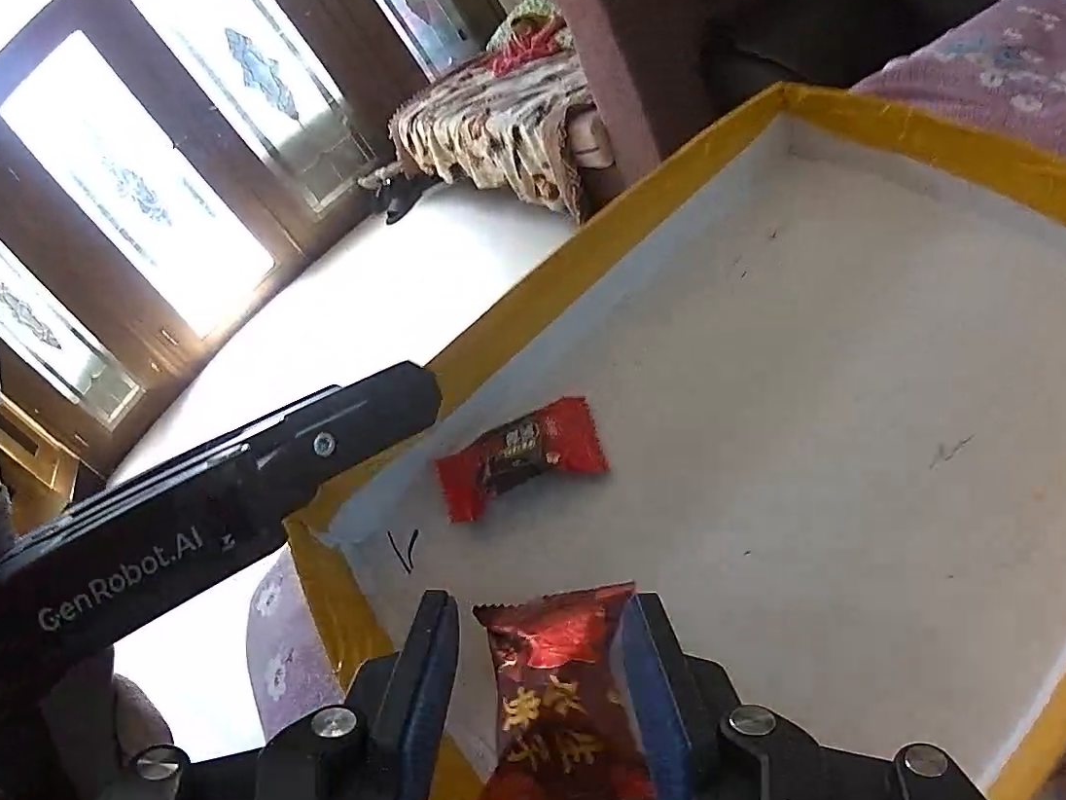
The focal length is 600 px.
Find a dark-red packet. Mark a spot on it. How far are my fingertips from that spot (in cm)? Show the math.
Where the fingertips would meet: pixel (538, 620), depth: about 12.9 cm
Dark-red packet: pixel (557, 437), depth: about 21.6 cm
Ahead = object depth - fingertip depth = 21.6 - 12.9 = 8.7 cm
Right of the fingertips: about 0.8 cm
Down from the fingertips: about -4.3 cm
Distance = sqrt(ahead^2 + right^2 + down^2) = sqrt(8.7^2 + 0.8^2 + (-4.3)^2) = 9.7 cm
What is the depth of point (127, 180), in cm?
204.9
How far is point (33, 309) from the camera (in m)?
2.040
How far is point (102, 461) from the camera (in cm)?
257.7
